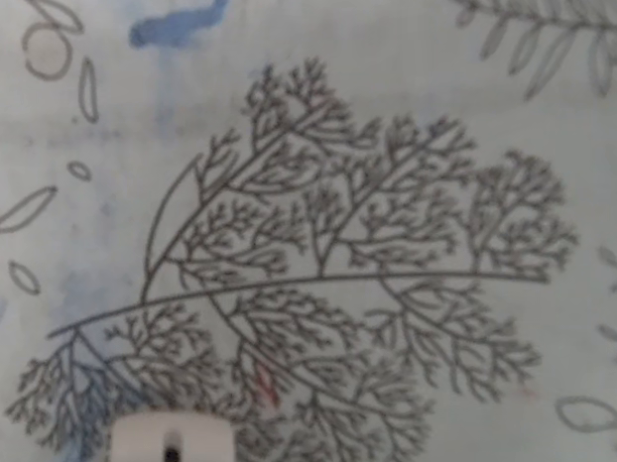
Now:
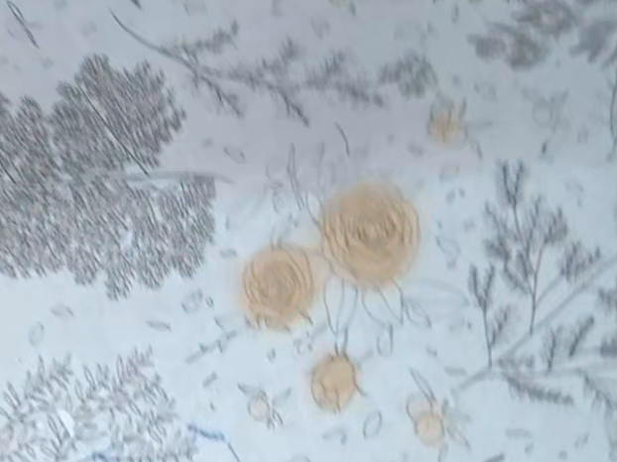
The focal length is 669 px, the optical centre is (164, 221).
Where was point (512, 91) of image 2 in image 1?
out of view
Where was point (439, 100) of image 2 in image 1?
out of view
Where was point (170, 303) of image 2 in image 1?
out of view
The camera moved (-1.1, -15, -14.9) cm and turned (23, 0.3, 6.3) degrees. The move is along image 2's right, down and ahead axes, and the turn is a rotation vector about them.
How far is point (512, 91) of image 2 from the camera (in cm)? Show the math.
Same point in image 1: out of view, so can't triangulate
Estimated depth ≈ 27.0 cm
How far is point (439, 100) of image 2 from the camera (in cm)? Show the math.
Same point in image 1: out of view, so can't triangulate
Estimated depth ≈ 26.9 cm
